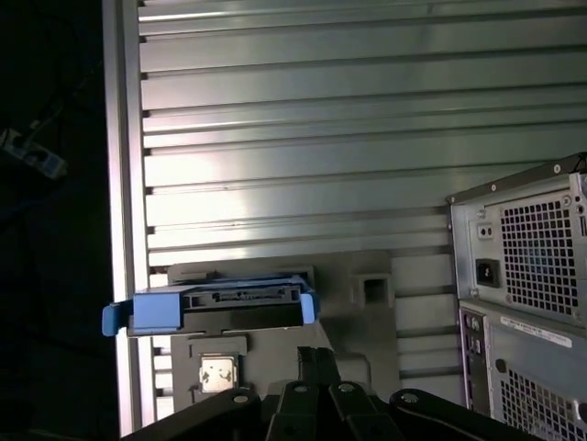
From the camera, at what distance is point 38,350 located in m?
1.149

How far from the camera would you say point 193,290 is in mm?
215

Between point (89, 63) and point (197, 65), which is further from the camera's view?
point (89, 63)

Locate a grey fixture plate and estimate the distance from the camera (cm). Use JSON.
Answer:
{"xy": [367, 322], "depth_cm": 35.2}

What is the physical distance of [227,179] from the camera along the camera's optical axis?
365 mm

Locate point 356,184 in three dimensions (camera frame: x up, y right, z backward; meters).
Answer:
(0.041, 0.063, -0.365)

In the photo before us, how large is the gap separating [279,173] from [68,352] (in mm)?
1155

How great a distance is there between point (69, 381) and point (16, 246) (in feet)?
1.534

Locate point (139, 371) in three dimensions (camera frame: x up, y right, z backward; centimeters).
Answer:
(-14.3, -15.1, -35.3)

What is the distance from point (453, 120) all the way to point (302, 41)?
6.93 inches

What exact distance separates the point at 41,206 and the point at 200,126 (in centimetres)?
108.9

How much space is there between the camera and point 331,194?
364 millimetres

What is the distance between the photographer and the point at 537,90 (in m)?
0.372

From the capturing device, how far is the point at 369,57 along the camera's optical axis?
37.3 cm

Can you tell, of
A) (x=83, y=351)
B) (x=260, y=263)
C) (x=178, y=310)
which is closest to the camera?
(x=178, y=310)

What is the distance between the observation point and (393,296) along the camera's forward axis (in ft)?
1.033

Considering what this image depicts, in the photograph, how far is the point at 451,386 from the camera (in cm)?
35.3

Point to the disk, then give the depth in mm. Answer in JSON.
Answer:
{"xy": [216, 309], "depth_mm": 205}

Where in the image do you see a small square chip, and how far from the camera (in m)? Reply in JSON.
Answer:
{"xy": [218, 375], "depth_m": 0.332}

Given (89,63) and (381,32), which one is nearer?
(381,32)
